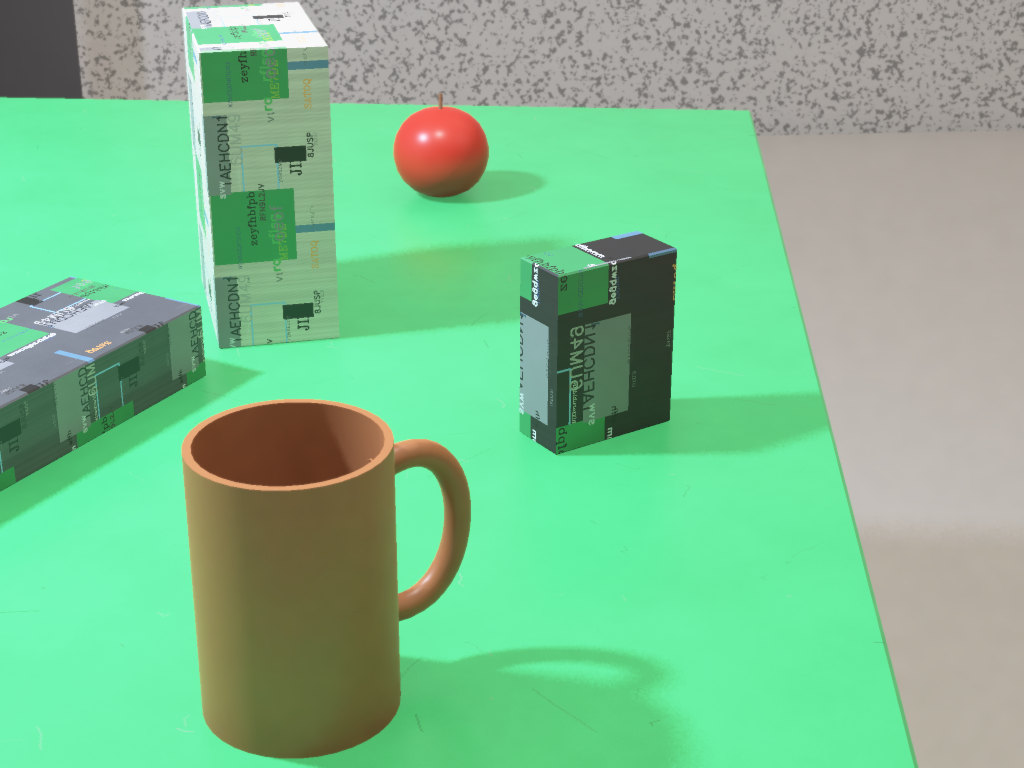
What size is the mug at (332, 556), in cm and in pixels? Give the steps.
Actual span ≈ 11.9 cm
Opposite edges: (319, 400), (348, 748)
Apparent span = sqrt((348 - 319)^2 + (748 - 400)^2) = 349 px
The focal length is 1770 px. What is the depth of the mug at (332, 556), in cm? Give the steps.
Depth = focal length * actual span / apparent span = 1770 * 11.9 / 349 = 60.4 cm
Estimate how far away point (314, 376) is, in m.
0.88
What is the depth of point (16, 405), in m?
0.77
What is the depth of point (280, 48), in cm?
86.1
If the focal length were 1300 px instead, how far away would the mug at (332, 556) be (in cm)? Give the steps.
Depth = focal length * actual span / apparent span = 1300 * 11.9 / 349 = 44.3 cm
